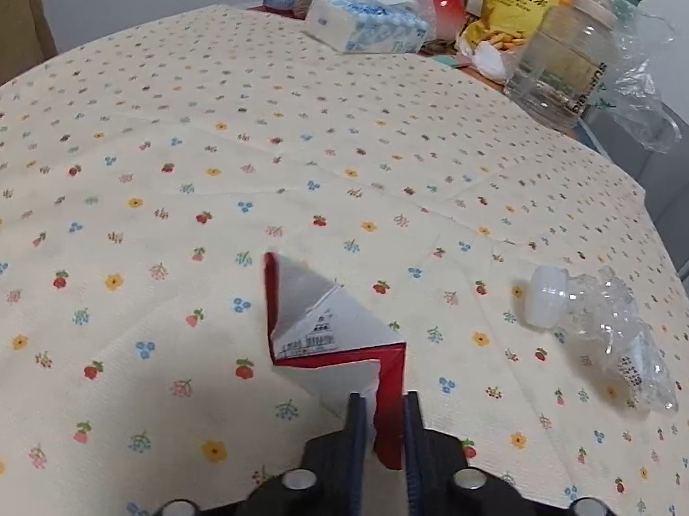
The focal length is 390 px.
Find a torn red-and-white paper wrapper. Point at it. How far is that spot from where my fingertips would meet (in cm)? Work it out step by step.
Where the fingertips would meet: at (379, 408), depth ≈ 13.1 cm
Torn red-and-white paper wrapper: at (328, 344), depth ≈ 13.4 cm
Forward = object depth − fingertip depth = 13.4 − 13.1 = 0.3 cm
Right of the fingertips ≈ -1.7 cm
Down from the fingertips ≈ -2.2 cm
Straight-line distance = √(forward² + right² + down²) = √(0.3² + (-1.7)² + (-2.2)²) = 2.8 cm
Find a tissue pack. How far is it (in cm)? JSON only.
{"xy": [371, 22], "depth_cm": 36.3}
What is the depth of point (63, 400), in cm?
9.6
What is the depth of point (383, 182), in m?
0.231
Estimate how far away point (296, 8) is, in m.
0.458
